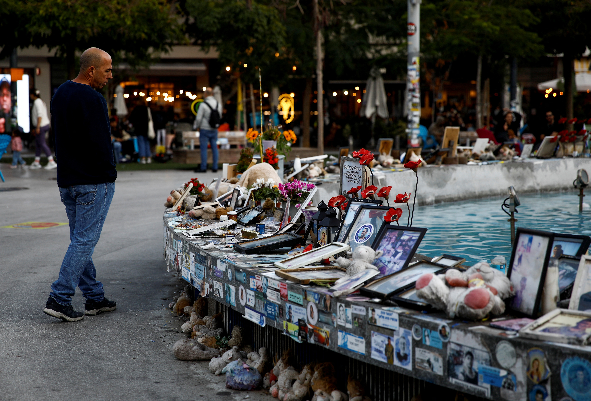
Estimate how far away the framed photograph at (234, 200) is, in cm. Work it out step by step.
Endpoints: (237, 187), (232, 210)
Real size ≈ 23.6 cm
Size in pixels = √((237 - 232)² + (210 - 187)²) = 24 px
Focal length ≈ 620 px
Depth = focal length × real size / size in pixels = 620 × 23.6 / 24 = 609.7 cm
